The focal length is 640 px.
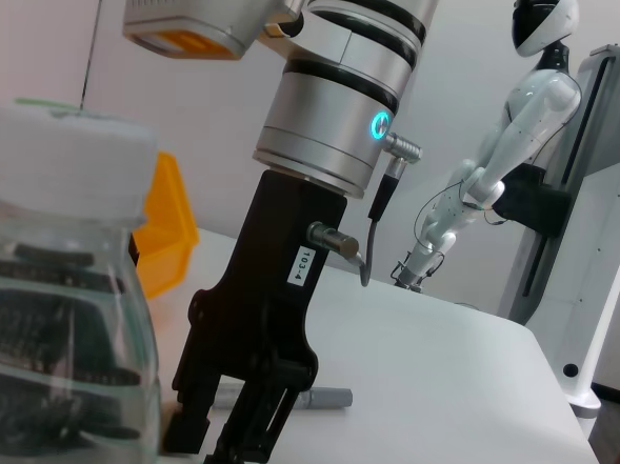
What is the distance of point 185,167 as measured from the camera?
2.682ft

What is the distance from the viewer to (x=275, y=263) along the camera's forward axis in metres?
0.296

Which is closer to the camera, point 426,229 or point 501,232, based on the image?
point 426,229

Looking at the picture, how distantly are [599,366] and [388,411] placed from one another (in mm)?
2635

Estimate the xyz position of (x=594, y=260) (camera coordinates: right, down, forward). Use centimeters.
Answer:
(83.2, 8.3, 190.4)

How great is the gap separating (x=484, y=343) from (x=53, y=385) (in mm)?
559

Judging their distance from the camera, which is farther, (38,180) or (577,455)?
(577,455)

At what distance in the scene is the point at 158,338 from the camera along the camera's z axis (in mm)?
459

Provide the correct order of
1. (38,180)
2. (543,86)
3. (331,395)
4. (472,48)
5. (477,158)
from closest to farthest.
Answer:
(38,180), (331,395), (543,86), (477,158), (472,48)

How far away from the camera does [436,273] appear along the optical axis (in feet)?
8.331

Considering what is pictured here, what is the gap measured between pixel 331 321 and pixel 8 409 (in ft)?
1.537

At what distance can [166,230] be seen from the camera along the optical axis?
509 millimetres

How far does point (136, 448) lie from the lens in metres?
0.141

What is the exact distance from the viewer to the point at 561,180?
197.3cm

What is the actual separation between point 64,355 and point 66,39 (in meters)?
0.718

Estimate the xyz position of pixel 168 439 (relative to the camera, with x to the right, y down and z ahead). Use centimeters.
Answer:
(-7.1, 10.4, 32.3)

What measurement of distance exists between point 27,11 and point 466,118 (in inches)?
78.65

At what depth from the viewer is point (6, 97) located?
26.27 inches

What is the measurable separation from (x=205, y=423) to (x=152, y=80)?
578mm

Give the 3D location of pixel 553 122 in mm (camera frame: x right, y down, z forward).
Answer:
(673, -304, 1795)

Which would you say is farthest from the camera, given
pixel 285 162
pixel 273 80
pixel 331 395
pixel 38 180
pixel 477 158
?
pixel 477 158

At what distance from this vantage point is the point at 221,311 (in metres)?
0.306

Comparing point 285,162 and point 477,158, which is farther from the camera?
point 477,158
